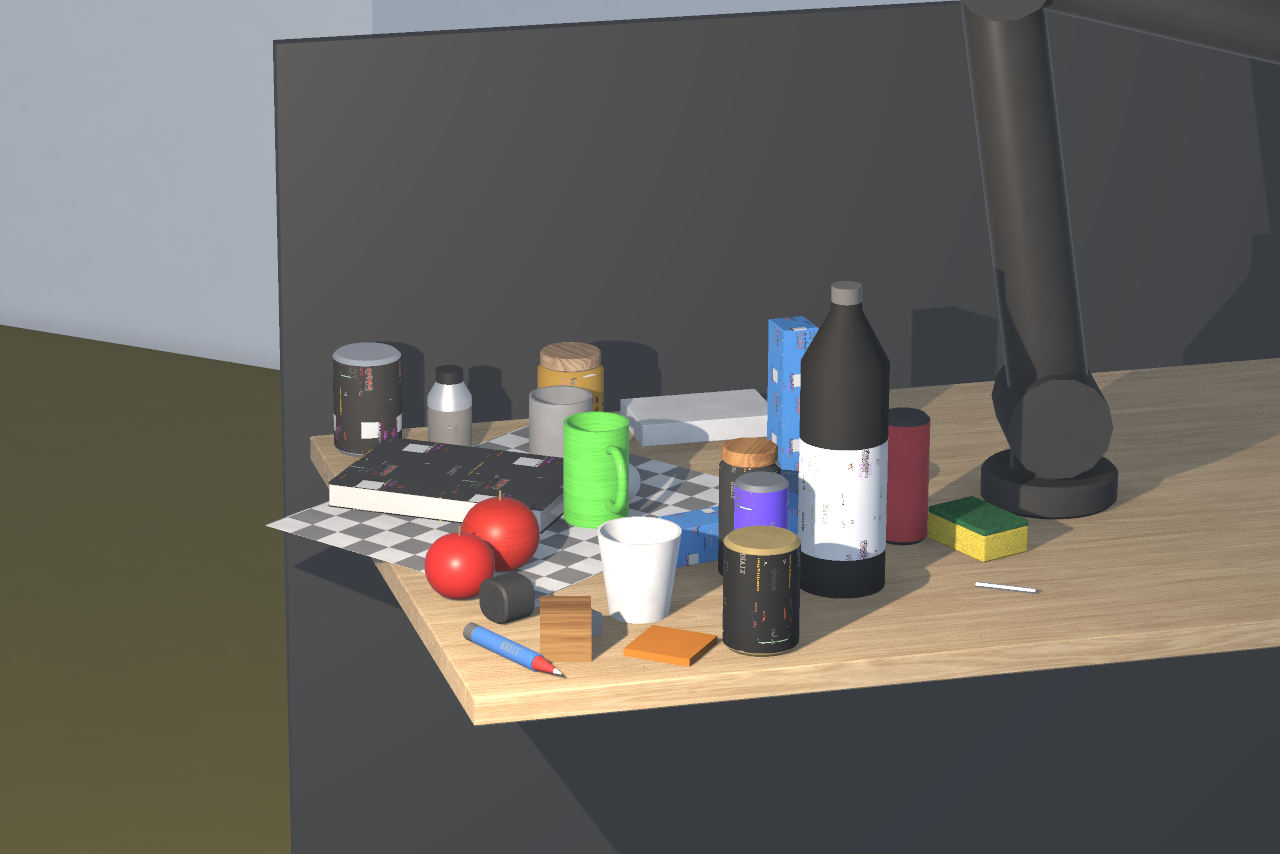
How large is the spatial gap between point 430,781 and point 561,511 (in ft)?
2.079

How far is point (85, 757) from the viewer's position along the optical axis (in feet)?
19.524

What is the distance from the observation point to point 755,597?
164.31 inches

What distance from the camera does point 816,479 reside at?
14.165ft

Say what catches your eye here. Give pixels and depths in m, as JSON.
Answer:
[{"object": "box", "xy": [696, 417], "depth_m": 4.806}, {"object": "mug", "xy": [596, 468], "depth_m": 4.515}]

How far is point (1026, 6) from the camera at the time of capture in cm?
440.3

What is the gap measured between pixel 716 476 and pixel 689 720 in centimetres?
55.1

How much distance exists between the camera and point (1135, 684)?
5.304 metres

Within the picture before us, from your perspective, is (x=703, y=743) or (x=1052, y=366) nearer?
(x=1052, y=366)

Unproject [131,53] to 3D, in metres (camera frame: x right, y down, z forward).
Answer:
(-0.874, -0.642, 7.539)

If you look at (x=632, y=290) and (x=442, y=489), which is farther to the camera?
(x=632, y=290)

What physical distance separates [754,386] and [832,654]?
0.888 m

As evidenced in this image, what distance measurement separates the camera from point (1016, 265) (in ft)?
14.812

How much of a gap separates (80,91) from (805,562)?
3.520m

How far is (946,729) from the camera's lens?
5.255 meters

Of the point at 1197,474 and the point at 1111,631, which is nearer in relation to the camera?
the point at 1111,631

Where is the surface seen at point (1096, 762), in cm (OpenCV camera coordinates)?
(55.4, 40.7, 532.3)

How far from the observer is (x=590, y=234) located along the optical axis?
493.9 centimetres
